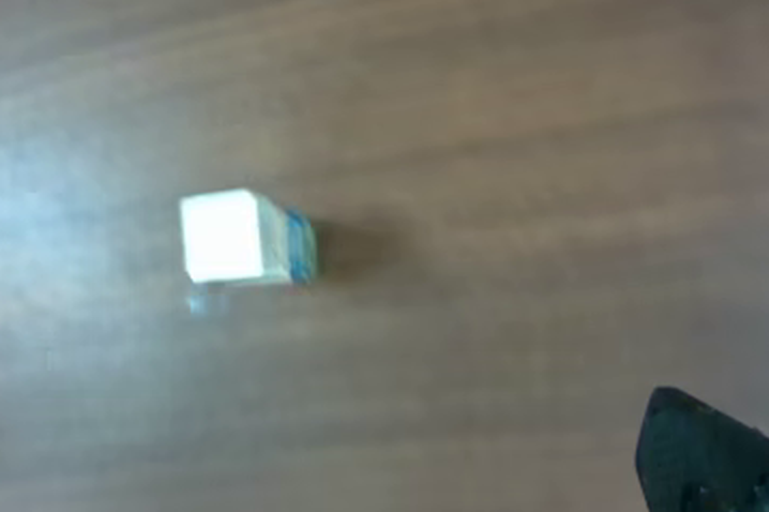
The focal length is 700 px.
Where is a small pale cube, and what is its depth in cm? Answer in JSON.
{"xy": [247, 238], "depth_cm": 26.8}
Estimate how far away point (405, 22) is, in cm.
36.5
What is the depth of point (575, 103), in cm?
34.0
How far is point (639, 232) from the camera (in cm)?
32.3
